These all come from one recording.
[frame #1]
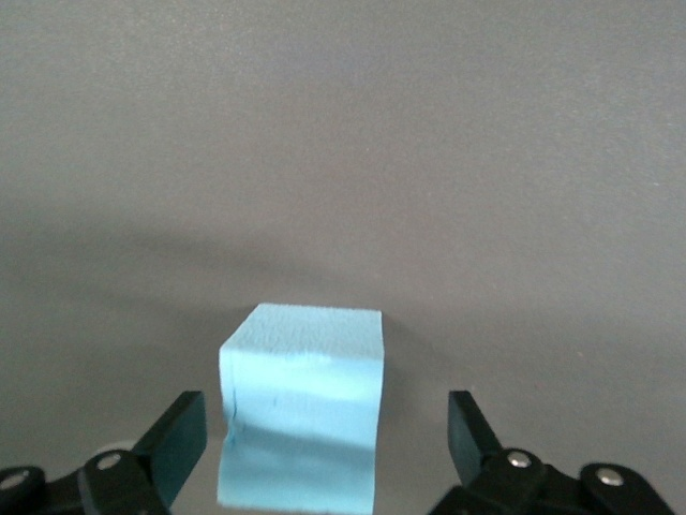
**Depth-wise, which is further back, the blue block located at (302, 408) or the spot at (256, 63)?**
the spot at (256, 63)

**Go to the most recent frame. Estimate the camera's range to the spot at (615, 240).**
7.4 inches

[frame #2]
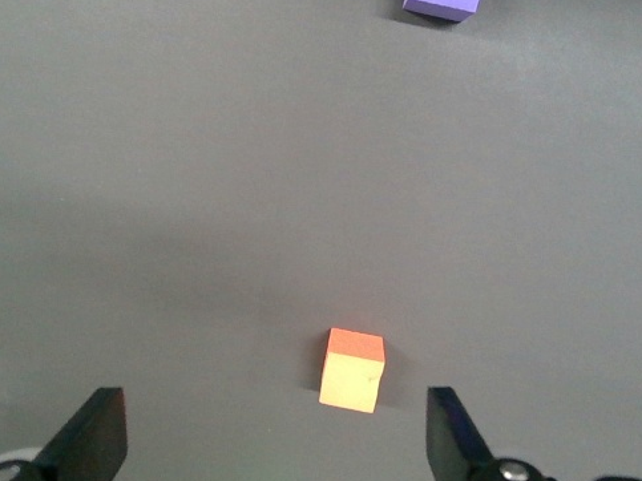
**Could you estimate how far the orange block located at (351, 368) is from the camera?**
21.5 inches

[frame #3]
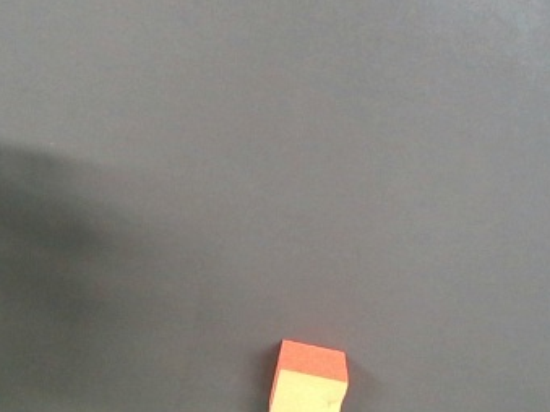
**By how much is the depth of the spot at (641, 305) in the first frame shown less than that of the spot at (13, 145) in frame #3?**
14.9 inches

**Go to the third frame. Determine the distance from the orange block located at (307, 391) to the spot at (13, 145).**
13.7 inches

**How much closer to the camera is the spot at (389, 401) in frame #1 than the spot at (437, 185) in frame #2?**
13.8 inches

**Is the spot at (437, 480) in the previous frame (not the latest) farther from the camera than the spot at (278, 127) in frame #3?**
no

